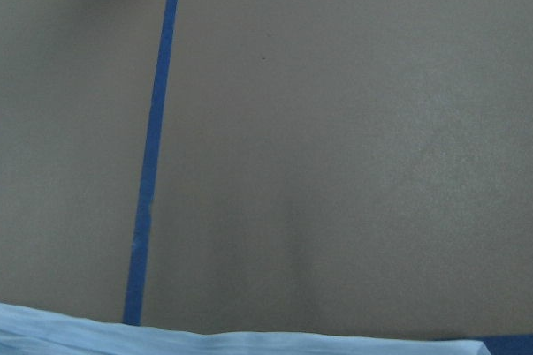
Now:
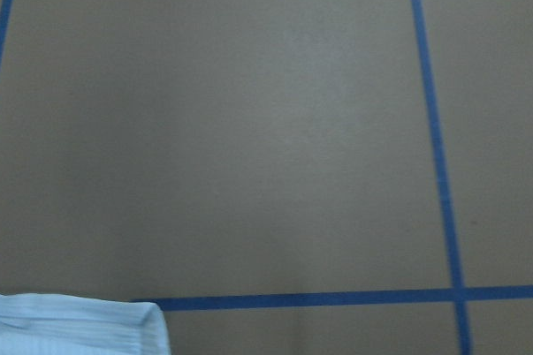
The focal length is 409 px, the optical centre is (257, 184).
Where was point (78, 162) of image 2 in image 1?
[287, 134]
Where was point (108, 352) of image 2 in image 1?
out of view
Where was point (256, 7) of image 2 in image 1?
out of view
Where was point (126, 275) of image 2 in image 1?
[405, 294]
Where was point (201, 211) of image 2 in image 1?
[515, 177]
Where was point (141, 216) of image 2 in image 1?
[407, 197]
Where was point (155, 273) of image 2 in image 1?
[459, 288]
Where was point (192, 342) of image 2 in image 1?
out of view
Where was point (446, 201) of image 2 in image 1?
out of view
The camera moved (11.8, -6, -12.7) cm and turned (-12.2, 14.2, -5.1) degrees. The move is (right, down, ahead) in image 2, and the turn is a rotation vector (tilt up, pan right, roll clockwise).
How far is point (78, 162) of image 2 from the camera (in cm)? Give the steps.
Same point in image 1: (287, 134)
Lens distortion: small
With the camera's turn undone = (287, 134) rotated by (12.2, -14.2, 5.1) degrees = (192, 39)
Parallax in y = 39 - 162 = -123 px
Pixels from centre = 39 - 184 = -145 px
Depth = (focal length × move down - pixels from centre × move ahead) / parallax = (409 × (-6) - (-145) × (-12.7)) / (-123) = (-2454 - 1841.5) / (-123) = -4295.5 / (-123) = 34.9 cm
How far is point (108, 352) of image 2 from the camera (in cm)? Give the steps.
Same point in image 1: out of view, so can't triangulate
Depth ≈ 30.3 cm
